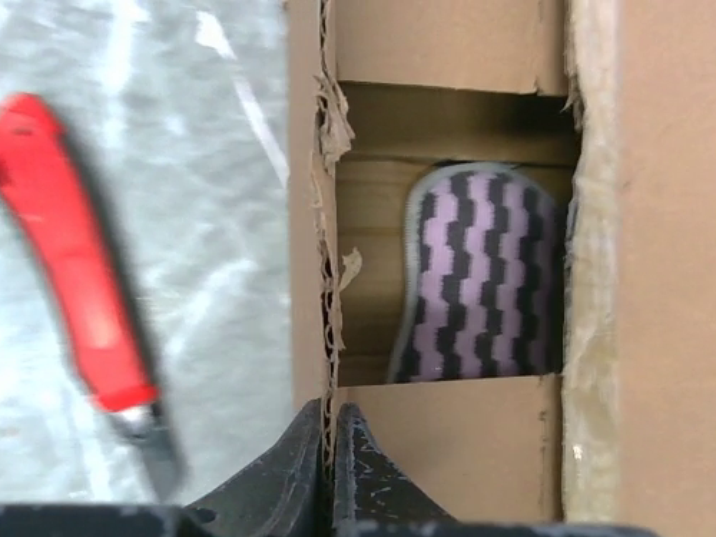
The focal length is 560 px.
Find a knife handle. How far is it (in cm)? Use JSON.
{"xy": [33, 175], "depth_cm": 23.7}
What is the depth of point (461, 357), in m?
0.260
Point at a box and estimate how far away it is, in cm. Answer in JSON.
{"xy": [609, 93], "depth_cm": 19.5}
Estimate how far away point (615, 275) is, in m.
0.197
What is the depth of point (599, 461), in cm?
19.7
